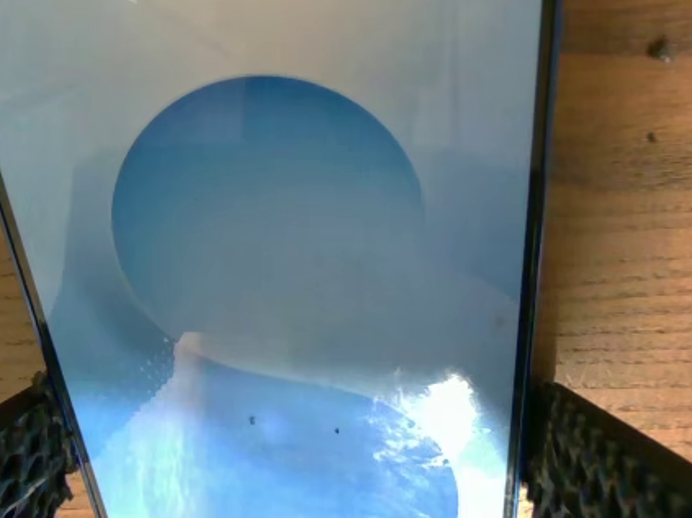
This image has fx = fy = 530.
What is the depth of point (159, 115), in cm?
7.6
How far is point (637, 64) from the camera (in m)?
0.074
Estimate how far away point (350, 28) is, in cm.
7.1
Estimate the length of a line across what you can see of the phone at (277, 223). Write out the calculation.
Real size: about 8.4 cm
Edges: (4, 223), (540, 223)
Size in the image = 540 - 4 = 536 px
